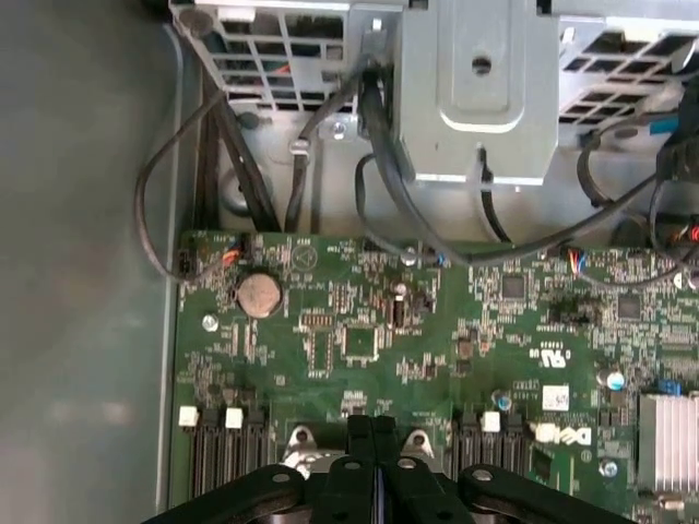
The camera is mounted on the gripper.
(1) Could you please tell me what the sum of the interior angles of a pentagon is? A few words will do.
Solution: 540 degrees
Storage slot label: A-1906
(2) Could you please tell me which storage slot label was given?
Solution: The storage slot label given is A-1906.
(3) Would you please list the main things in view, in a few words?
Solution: Circuit board, cables, coin cell battery, metal casing, heat sink, black gripper
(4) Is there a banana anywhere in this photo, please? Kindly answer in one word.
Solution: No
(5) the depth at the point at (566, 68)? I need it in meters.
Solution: 0.164 m
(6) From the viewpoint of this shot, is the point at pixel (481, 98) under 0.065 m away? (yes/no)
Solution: no
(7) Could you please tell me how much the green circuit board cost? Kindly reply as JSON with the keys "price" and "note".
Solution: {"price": null, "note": "The photo does not show what the circuit board cost, so I cannot tell."}
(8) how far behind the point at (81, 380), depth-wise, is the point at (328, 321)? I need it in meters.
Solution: 0.072 m
